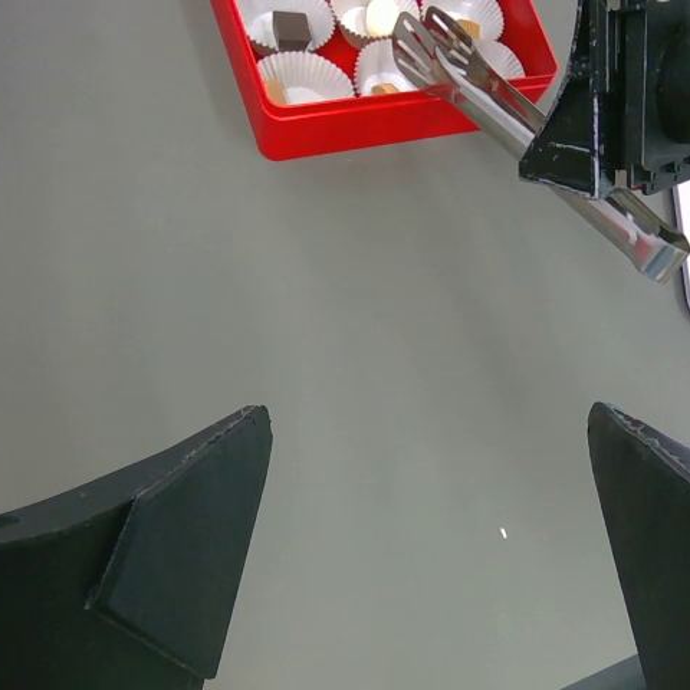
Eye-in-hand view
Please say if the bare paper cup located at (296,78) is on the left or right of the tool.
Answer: Left
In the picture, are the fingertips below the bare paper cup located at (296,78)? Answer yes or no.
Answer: Yes
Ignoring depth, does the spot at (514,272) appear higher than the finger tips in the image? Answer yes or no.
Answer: Yes
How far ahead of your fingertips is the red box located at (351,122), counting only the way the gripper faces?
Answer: 31.5 cm
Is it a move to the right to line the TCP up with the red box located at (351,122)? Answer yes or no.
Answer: No
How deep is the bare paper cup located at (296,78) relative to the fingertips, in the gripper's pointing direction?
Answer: 36.1 cm
